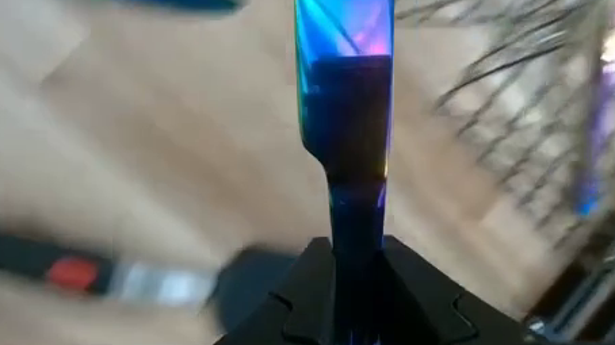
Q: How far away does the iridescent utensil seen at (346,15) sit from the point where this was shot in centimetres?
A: It's 8 cm away.
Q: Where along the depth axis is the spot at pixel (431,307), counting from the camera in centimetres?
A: Somewhere near 7 cm.
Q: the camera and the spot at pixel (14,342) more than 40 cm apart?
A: no
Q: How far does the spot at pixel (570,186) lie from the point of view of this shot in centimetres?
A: I'd say 34 cm.
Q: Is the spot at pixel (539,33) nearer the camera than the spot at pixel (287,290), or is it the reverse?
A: the spot at pixel (287,290)
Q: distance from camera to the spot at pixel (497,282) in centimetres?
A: Somewhere near 33 cm.
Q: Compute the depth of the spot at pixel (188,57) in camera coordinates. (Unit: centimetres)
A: I'd say 24 cm.
